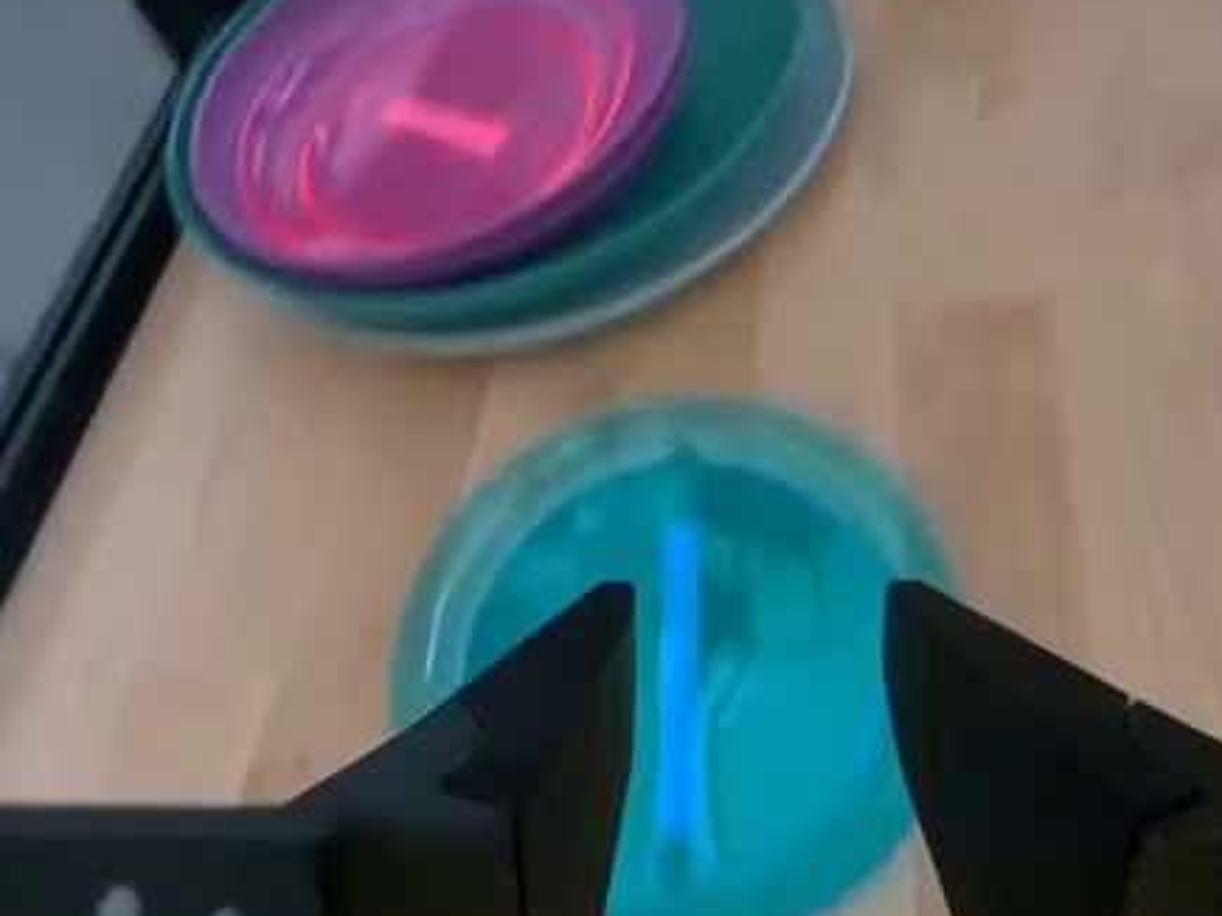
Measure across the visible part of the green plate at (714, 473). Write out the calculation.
Actual span ≈ 16.0 cm
Edge pixels: (512, 465), (888, 856)
Span in the image = √((888 − 512)² + (856 − 465)²) = 542 px
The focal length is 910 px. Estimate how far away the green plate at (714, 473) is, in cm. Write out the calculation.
Distance = focal length × actual span / span in the image = 910 × 16.0 / 542 = 26.9 cm
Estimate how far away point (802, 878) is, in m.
0.219
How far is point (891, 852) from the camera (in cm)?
22.0
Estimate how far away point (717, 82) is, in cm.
32.8
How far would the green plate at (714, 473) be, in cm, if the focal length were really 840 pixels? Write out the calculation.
Distance = focal length × actual span / span in the image = 840 × 16.0 / 542 = 24.8 cm
